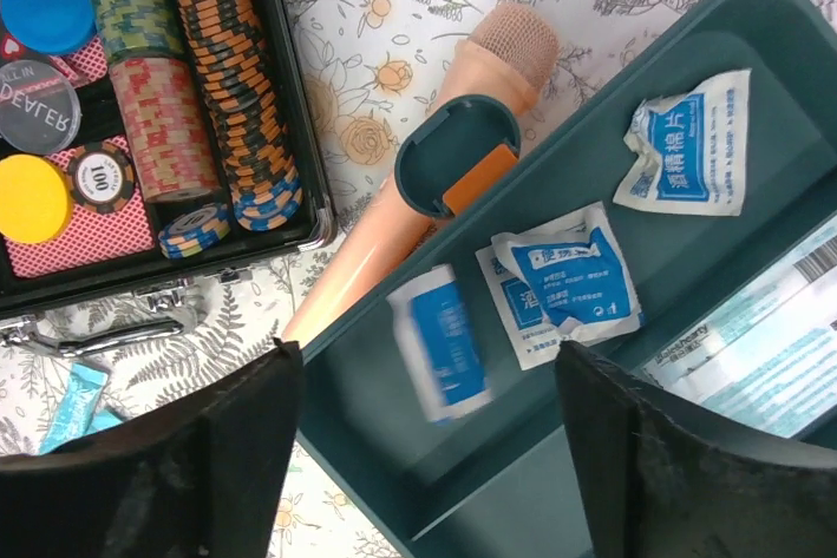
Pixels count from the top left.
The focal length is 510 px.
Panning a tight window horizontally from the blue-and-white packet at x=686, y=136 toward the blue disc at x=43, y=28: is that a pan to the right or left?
left
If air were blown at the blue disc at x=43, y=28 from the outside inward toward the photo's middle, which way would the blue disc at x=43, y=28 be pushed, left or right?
right
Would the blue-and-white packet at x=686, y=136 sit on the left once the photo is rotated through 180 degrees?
yes
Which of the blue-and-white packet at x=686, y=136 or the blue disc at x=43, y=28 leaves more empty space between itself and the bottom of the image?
the blue disc
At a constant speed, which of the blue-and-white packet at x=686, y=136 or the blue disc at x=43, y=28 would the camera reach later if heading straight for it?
the blue disc
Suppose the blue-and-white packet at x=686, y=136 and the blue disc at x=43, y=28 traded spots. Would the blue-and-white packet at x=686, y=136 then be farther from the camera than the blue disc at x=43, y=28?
yes
